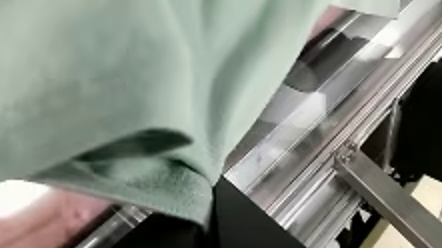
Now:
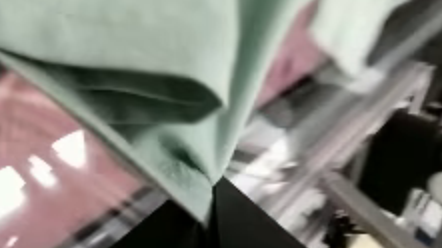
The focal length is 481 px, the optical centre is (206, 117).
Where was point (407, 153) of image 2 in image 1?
out of view
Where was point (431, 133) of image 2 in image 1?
out of view
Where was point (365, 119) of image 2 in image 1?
[392, 81]
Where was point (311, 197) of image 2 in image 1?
[326, 177]
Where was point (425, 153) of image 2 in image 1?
out of view
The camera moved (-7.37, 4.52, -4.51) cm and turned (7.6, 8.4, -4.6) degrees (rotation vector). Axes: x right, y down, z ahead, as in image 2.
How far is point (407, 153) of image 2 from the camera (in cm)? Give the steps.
In image 1: out of view, so can't triangulate
Depth ≈ 62.0 cm
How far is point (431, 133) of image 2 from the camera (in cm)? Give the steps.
In image 1: out of view, so can't triangulate
Depth ≈ 61.7 cm
